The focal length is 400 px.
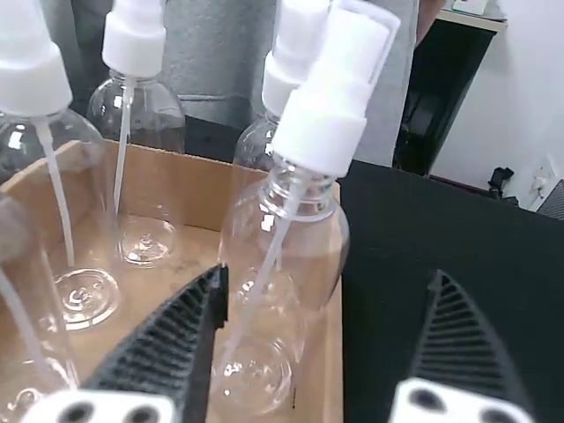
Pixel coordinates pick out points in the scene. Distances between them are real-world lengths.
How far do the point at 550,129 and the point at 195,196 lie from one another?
1432 millimetres

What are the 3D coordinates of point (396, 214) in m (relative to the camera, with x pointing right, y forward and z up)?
(0.083, 0.279, -0.005)

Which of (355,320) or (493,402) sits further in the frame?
(355,320)

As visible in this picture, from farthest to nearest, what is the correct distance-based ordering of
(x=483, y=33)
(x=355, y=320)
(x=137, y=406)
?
(x=483, y=33)
(x=355, y=320)
(x=137, y=406)

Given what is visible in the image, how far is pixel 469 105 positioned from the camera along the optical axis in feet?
5.163

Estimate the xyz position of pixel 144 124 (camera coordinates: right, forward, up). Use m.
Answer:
(-0.060, 0.181, 0.037)

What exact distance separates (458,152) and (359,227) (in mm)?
1592

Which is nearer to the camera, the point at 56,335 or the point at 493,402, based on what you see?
the point at 493,402

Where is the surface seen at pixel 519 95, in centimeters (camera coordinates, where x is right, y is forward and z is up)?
(86.4, 143.4, 39.8)

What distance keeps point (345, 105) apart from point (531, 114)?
63.07 inches

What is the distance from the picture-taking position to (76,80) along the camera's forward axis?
1.149 ft

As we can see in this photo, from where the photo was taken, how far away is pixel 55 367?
168 millimetres

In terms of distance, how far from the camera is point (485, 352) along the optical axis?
0.283 feet

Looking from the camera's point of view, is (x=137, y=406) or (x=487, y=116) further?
(x=487, y=116)

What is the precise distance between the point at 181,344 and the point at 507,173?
168.1cm

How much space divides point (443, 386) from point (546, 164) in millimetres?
1441

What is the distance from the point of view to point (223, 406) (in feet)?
0.545

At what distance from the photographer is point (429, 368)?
0.085 metres

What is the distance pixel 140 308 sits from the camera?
0.195 meters

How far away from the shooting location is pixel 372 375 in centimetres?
18.8

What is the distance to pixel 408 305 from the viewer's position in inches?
8.75

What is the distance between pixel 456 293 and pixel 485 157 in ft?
5.586

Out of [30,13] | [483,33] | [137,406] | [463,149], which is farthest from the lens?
[463,149]
